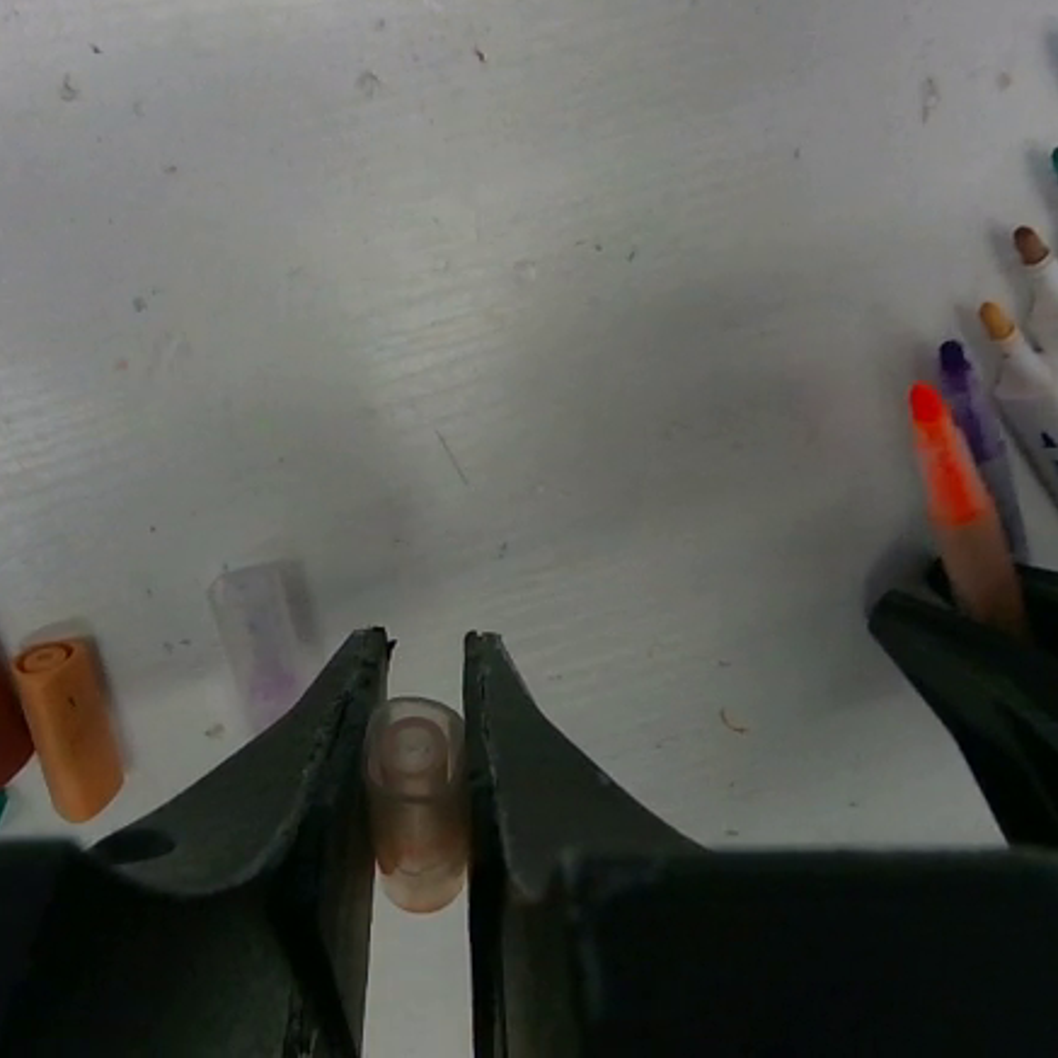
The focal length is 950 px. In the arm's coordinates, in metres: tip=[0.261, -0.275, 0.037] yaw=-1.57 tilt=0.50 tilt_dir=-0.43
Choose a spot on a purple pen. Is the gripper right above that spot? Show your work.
Purple pen: pixel (969, 391)
Spot straight below the gripper: (412, 562)
Error right in the image ~ 0.111 m
Error up in the image ~ 0.026 m
Image right, in the arm's axes = (cos(yaw), sin(yaw)) = (cos(-1.57), sin(-1.57)) = (0.001, -1.000)
Image up, in the arm's axes = (-sin(yaw), cos(yaw)) = (1.000, 0.001)
Move = error right * image right + error up * image up = 0.111 * (0.001, -1.000) + 0.026 * (1.000, 0.001) = (0.026, -0.111) m
Goal = tip + move = (0.261, -0.275) + (0.026, -0.111) = (0.287, -0.386) m
Distance to move = sqrt(0.026**2 + (-0.111)**2) = 0.114 m
Lined up (within 0.02 m)? 0.114 >= 0.02, so no
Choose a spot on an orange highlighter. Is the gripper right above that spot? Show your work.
Orange highlighter: pixel (974, 550)
Spot straight below the gripper: (412, 562)
Error right in the image ~ 0.102 m
Error up in the image ~ 0.002 m
Image right, in the arm's axes = (cos(yaw), sin(yaw)) = (cos(-1.57), sin(-1.57)) = (0.001, -1.000)
Image up, in the arm's axes = (-sin(yaw), cos(yaw)) = (1.000, 0.001)
Move = error right * image right + error up * image up = 0.102 * (0.001, -1.000) + 0.002 * (1.000, 0.001) = (0.002, -0.102) m
Goal = tip + move = (0.261, -0.275) + (0.002, -0.102) = (0.263, -0.377) m
Distance to move = sqrt(0.002**2 + (-0.102)**2) = 0.102 m
Lined up (within 0.02 m)? 0.102 >= 0.02, so no
